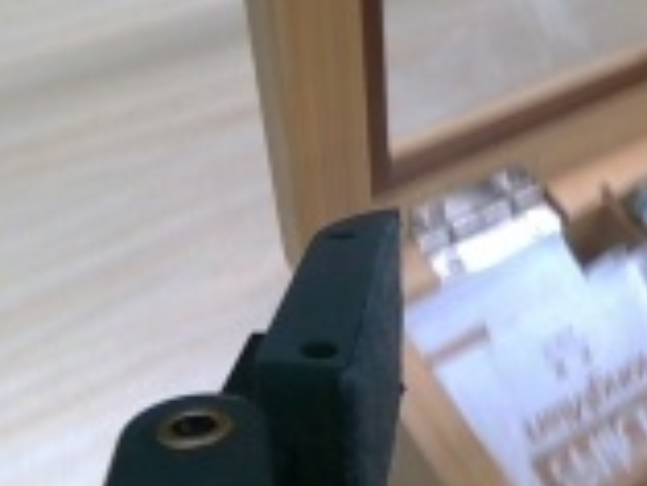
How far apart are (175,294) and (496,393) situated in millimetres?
129

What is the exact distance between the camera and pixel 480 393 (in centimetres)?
20.1

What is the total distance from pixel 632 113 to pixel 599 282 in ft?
0.167

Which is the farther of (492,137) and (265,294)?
(265,294)

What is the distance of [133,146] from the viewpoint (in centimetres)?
33.5

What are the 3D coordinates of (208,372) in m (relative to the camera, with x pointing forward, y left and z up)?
(0.279, 0.033, -0.039)

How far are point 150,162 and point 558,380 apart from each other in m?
0.181

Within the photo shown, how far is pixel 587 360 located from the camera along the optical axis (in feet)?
0.667

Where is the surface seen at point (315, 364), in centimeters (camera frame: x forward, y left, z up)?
(7.8, 0.0, -1.0)

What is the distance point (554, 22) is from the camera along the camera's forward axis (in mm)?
381

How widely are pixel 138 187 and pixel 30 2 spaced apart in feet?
0.362

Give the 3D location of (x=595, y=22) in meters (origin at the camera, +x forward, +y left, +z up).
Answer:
(0.382, -0.120, 0.098)

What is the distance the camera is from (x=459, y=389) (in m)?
0.201

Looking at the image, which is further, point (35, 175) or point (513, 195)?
point (35, 175)

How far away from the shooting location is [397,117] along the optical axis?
1.132ft

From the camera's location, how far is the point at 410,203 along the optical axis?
212mm

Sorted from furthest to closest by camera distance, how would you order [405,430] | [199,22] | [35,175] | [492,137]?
[199,22] → [35,175] → [492,137] → [405,430]

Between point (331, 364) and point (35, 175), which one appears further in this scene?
point (35, 175)

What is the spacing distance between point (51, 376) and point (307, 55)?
0.492ft

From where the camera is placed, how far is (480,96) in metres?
0.352

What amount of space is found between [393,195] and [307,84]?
41 millimetres

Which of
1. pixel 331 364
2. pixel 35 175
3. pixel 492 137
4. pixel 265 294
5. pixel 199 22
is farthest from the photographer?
pixel 199 22

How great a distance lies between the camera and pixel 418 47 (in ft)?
1.212
